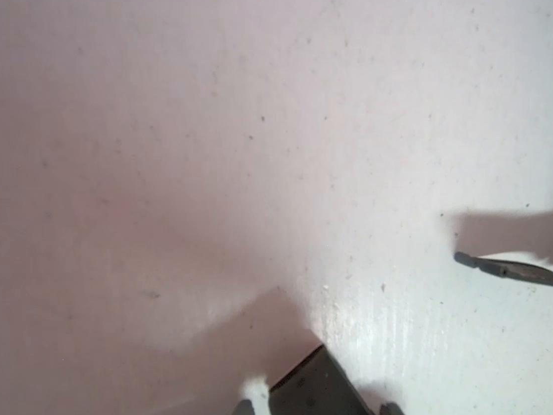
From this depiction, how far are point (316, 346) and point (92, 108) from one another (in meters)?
0.084

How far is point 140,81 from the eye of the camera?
0.075 meters

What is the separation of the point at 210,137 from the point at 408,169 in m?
0.061

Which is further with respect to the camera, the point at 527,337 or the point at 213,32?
the point at 527,337

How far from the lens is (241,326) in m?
0.093

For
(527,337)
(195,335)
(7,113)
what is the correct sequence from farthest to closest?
(527,337), (195,335), (7,113)

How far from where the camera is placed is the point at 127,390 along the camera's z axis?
0.086m

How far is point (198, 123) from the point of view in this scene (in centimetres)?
8.0

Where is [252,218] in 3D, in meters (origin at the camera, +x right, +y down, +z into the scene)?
(-0.006, 0.003, 0.089)

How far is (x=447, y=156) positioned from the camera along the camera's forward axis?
0.352ft

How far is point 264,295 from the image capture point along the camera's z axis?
94mm

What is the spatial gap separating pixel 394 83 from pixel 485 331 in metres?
0.109

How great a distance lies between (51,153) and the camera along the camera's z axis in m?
0.072

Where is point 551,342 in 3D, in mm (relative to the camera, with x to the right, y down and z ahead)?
(146, 67, 157)

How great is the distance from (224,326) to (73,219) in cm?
4.3

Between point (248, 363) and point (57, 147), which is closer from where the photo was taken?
point (57, 147)

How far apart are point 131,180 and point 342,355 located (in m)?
0.081

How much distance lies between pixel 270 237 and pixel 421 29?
71mm

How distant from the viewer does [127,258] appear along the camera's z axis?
0.264 feet

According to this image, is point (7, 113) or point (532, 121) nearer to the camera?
point (7, 113)

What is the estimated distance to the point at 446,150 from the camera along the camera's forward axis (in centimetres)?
10.7

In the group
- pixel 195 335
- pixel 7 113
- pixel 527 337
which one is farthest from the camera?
pixel 527 337

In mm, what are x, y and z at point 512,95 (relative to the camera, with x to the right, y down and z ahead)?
(85, -38, 114)
